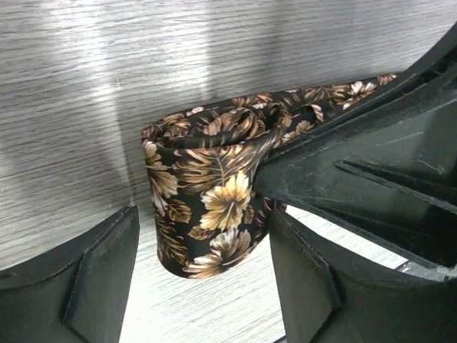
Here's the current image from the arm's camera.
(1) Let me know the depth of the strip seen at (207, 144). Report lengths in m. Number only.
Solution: 0.119
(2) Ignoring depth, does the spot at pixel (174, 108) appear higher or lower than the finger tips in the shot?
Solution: higher
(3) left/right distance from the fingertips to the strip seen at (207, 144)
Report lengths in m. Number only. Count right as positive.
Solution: 0.002
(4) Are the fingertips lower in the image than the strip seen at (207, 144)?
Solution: yes
